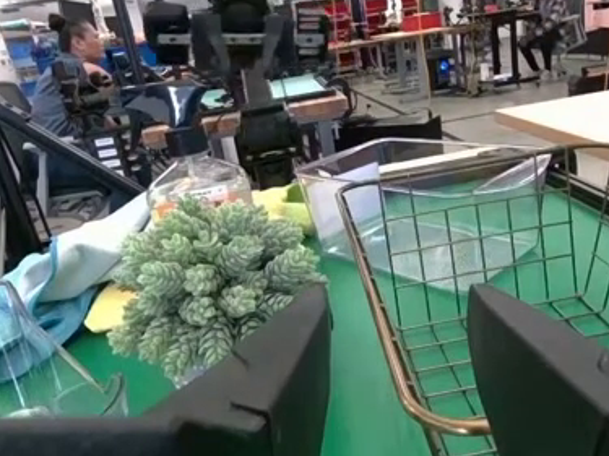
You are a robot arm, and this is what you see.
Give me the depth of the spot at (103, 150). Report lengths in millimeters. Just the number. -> 2117
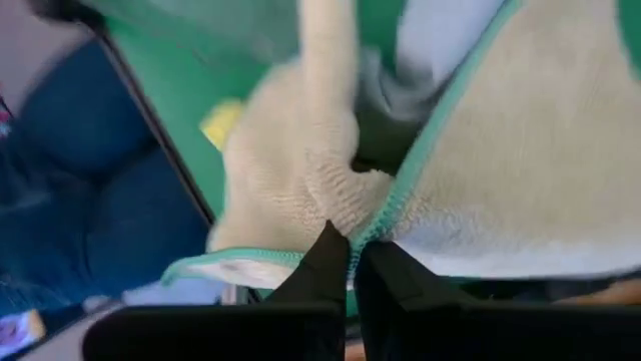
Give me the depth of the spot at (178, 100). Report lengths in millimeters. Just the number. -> 347
